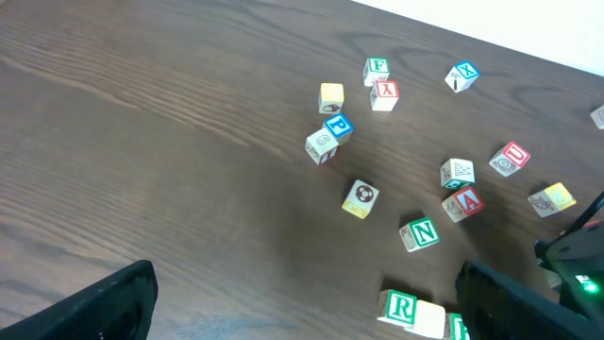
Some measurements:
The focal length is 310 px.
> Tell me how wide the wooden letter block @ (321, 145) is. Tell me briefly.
1.4in wide.
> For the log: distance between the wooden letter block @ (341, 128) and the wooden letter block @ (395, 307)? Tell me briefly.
Just about 8.4in.
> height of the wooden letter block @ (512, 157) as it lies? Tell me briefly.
I'd say 1.2in.
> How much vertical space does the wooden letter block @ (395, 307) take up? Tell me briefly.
It stands 1.2in high.
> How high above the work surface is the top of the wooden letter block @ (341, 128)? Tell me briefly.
Its top is 1.2in up.
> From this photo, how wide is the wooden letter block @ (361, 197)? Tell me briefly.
Maybe 1.1in.
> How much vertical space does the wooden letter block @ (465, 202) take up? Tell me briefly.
Its top is 1.2in up.
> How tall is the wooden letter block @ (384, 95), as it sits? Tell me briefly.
I'd say 1.2in.
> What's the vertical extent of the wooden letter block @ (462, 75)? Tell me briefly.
It stands 1.2in high.
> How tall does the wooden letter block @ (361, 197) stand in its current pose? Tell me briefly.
I'd say 1.2in.
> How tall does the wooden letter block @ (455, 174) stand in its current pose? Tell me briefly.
It's 1.2in tall.
